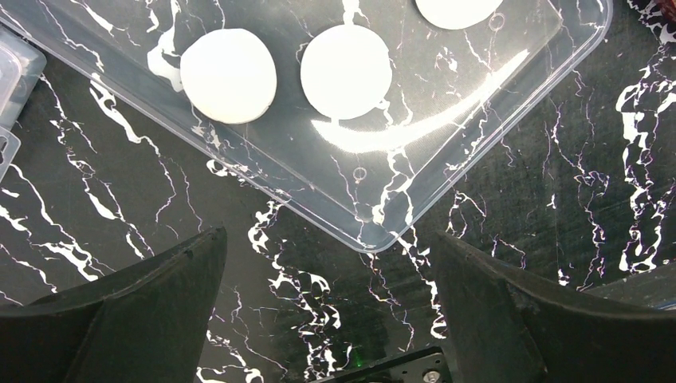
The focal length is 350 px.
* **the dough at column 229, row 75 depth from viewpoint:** 22.4 centimetres.
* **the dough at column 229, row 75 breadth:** 6.2 centimetres.
